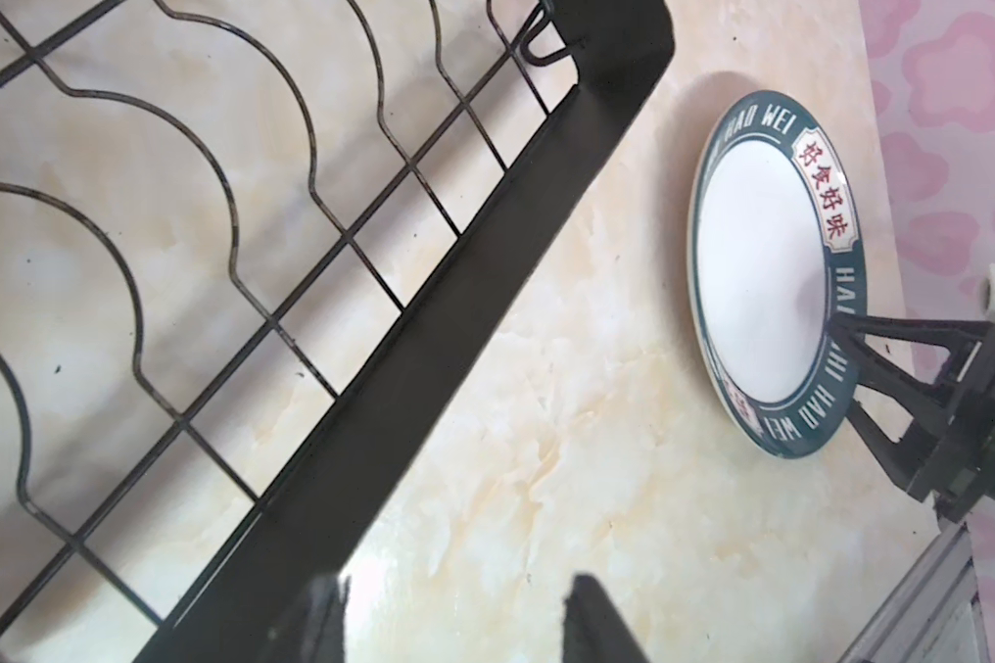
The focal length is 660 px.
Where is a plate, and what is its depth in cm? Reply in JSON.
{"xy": [778, 249], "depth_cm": 41.8}
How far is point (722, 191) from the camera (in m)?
0.386
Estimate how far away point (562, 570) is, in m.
0.290
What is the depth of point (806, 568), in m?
0.415
